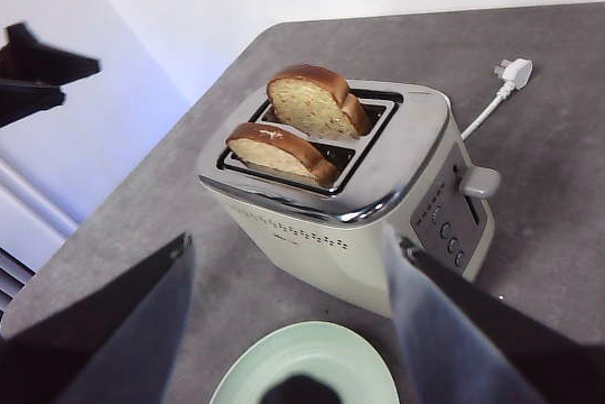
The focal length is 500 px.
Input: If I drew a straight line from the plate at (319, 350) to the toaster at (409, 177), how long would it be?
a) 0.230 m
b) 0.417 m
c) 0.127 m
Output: a)
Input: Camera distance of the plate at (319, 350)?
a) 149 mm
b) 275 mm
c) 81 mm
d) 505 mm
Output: d)
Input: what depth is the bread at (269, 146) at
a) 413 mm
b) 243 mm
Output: a)
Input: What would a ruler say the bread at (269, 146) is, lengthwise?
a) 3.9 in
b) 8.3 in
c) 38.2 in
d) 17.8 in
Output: a)
